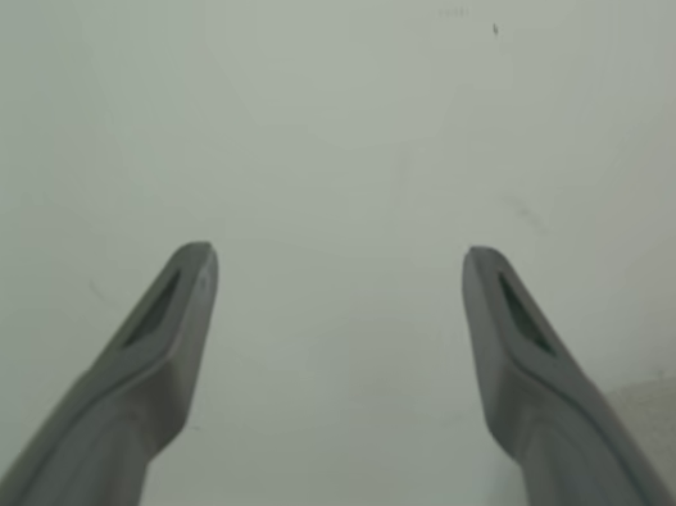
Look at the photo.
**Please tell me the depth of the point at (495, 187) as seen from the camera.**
Its depth is about 0.557 meters.

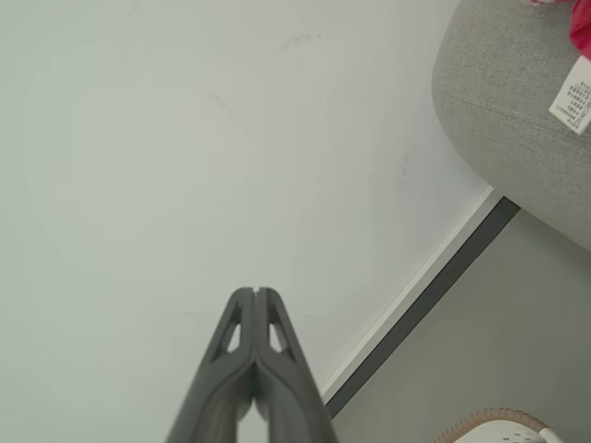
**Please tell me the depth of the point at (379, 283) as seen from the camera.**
Its depth is about 0.689 meters.

